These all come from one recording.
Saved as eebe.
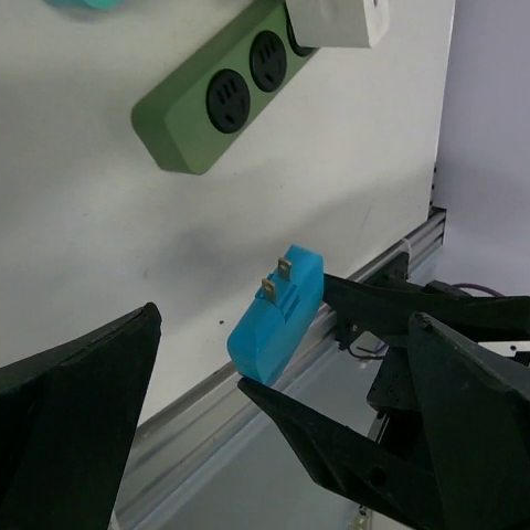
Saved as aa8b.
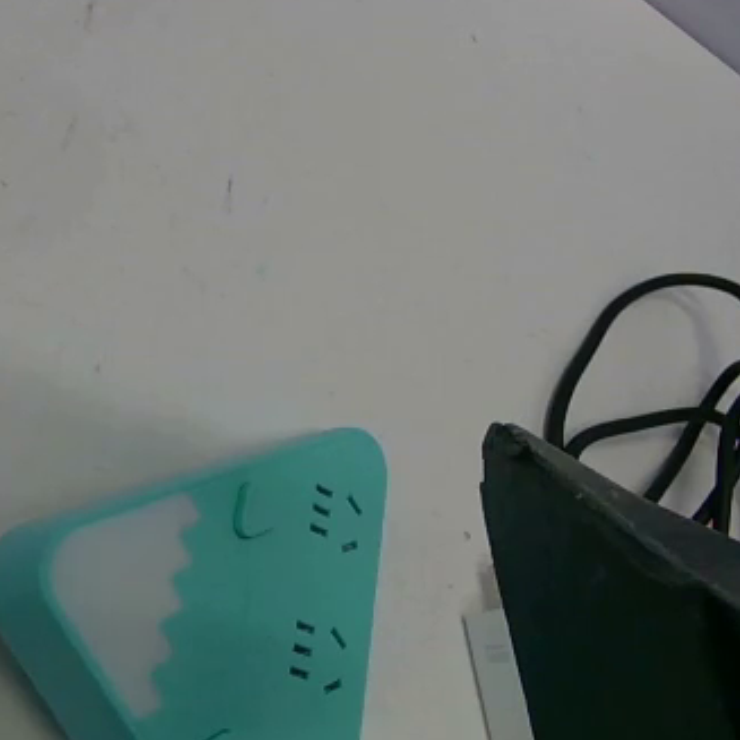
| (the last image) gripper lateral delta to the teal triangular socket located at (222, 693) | 4 mm left |
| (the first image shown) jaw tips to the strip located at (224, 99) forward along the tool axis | 157 mm |
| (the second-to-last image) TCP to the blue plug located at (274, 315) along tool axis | 26 mm |
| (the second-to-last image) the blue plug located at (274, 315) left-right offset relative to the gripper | 6 mm left |
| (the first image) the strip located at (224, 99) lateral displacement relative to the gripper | 41 mm left |
